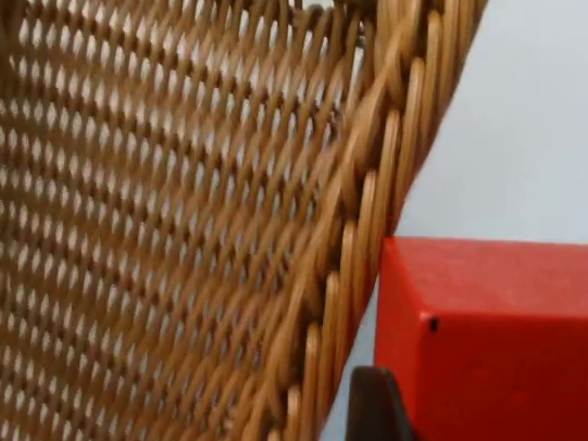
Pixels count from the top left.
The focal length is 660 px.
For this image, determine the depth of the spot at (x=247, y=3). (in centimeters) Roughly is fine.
It's roughly 25 cm from the lens.
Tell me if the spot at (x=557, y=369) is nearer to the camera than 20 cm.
Yes
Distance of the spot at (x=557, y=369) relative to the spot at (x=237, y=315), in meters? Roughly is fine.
I get 0.18 m.
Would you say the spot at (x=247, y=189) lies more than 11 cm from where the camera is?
Yes
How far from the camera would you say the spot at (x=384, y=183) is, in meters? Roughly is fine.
I'd say 0.16 m.
